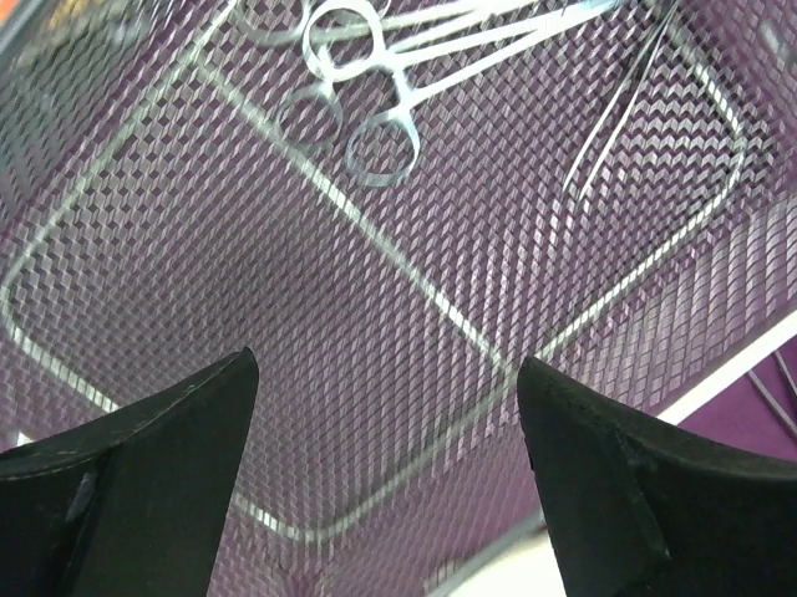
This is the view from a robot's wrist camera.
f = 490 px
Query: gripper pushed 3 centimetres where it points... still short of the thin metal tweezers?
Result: Yep.
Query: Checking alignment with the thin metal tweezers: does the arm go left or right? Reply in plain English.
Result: Right, judging by the image.
